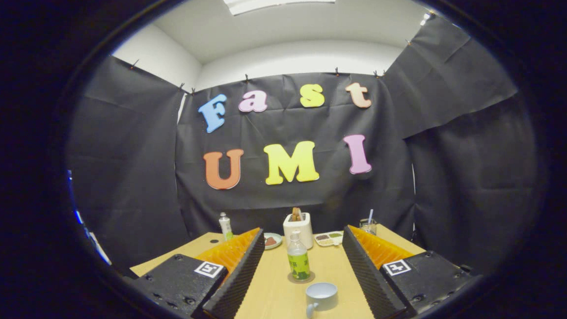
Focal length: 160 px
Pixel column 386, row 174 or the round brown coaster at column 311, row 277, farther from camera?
pixel column 386, row 174
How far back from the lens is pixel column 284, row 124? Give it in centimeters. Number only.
109.4
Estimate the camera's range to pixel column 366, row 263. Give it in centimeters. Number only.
6.9
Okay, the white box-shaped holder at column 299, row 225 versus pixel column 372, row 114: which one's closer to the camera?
white box-shaped holder at column 299, row 225
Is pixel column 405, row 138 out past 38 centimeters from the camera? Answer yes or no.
Yes.
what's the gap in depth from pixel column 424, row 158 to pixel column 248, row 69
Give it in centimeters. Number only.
55.5
